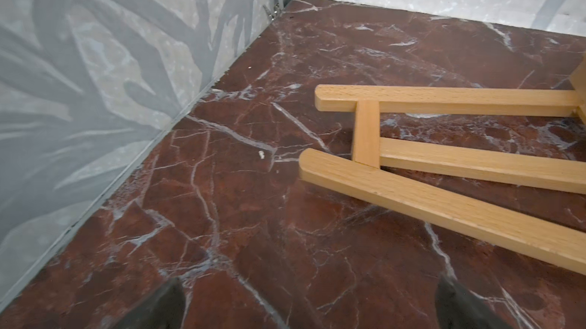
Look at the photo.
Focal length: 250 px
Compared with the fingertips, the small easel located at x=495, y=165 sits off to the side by 5.5 inches right.
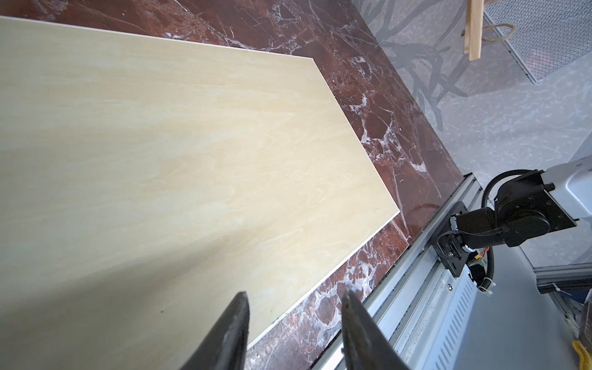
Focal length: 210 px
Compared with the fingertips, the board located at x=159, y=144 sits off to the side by 4.7 inches left.
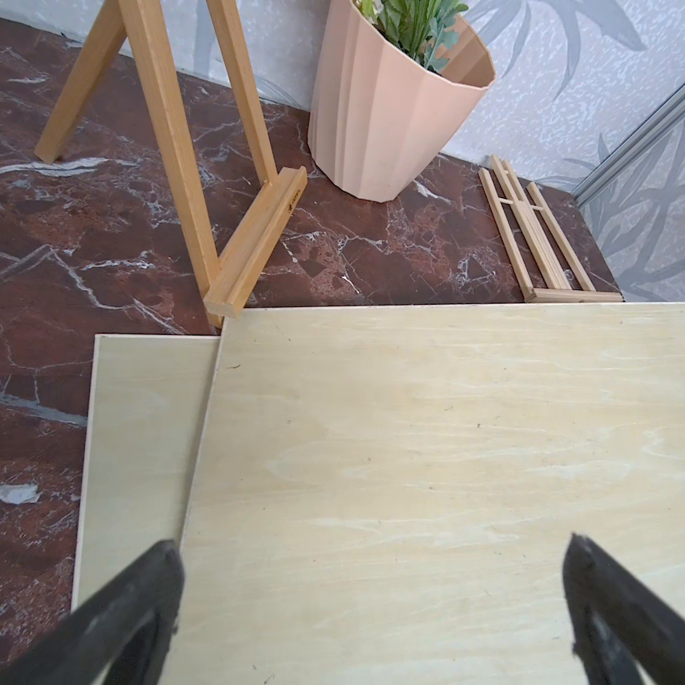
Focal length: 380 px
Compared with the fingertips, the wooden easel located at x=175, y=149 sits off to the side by 5.0 inches left.
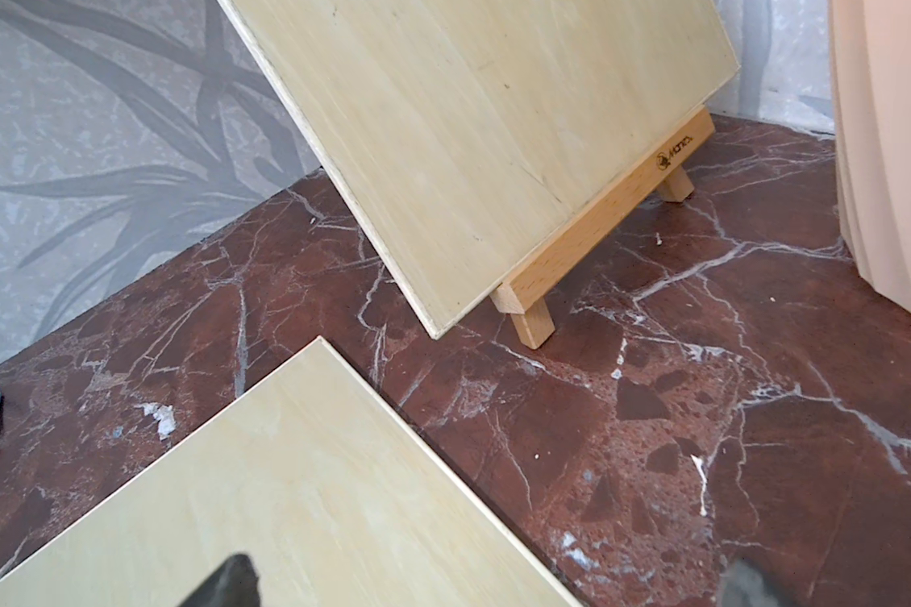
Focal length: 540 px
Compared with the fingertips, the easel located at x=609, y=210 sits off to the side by 2.8 inches right.
